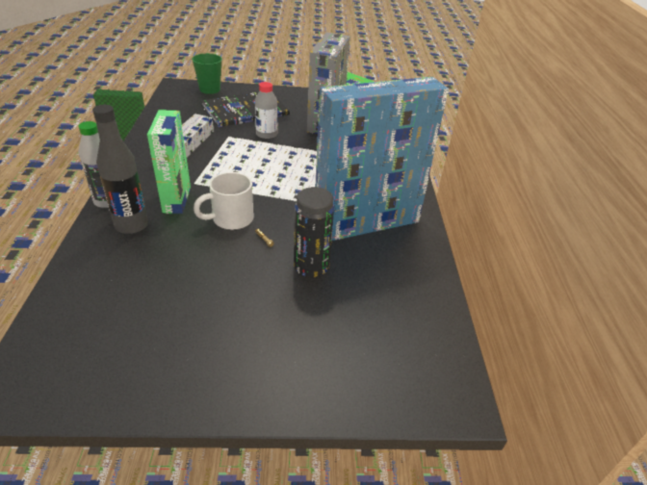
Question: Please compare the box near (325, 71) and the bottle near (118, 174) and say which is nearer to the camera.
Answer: the bottle

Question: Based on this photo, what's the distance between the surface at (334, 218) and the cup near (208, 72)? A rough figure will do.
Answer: 27 inches

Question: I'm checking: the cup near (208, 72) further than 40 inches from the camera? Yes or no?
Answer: yes

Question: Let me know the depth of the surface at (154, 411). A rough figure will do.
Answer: 26 inches

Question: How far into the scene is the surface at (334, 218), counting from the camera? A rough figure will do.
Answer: 36 inches

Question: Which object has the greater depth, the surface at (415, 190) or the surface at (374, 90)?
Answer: the surface at (415, 190)

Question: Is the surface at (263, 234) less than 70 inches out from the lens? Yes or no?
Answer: yes

